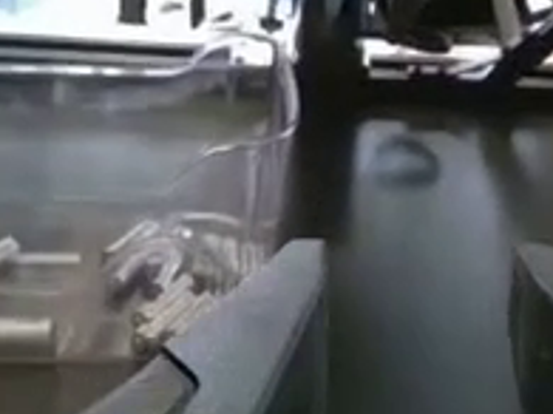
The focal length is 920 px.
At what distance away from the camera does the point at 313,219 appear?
18.70 inches

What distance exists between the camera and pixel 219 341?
7.9cm

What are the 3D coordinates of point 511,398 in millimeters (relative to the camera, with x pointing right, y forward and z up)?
(91, 355, -73)

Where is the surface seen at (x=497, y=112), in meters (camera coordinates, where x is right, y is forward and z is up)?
(0.155, 0.632, 0.067)

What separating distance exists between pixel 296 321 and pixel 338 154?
1.554 feet

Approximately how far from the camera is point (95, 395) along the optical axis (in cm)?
35.1

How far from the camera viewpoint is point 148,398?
71mm

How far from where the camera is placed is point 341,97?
0.640 metres

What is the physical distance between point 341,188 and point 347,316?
0.413 feet

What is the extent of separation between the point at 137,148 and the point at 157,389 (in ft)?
1.578

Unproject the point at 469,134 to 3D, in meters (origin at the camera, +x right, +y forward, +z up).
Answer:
(0.126, 0.590, 0.047)

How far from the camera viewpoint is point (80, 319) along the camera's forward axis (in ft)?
1.281

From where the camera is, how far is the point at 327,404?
1.143 feet

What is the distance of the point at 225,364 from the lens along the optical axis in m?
0.075

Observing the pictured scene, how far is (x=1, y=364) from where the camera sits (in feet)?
1.201
